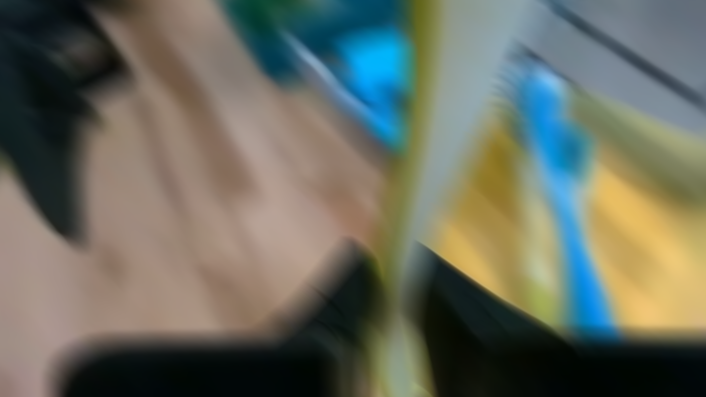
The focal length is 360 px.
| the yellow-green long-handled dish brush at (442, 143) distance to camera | 71 mm |
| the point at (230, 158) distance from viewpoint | 381 mm |
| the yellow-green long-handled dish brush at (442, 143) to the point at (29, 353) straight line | 394 mm |
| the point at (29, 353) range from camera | 295 mm |
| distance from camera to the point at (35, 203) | 131 mm |
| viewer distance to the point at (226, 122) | 406 mm |
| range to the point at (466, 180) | 349 mm |
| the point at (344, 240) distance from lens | 327 mm |
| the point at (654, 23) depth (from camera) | 445 mm |
